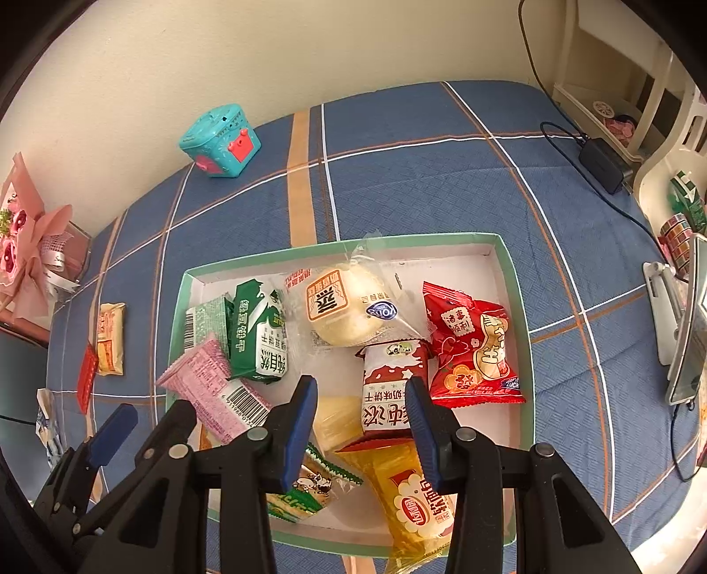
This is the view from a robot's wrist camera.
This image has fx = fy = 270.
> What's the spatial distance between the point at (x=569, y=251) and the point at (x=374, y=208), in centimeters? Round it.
That's roughly 19 centimeters.
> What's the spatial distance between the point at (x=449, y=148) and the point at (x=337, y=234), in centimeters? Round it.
That's roughly 16 centimeters.
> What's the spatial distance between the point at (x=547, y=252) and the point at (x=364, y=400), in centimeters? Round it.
That's roughly 20 centimeters.
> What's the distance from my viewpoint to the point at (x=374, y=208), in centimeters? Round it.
Somewhere near 24 centimeters.
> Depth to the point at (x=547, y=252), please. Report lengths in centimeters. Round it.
Around 19 centimeters.
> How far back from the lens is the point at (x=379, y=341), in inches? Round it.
About 7 inches.
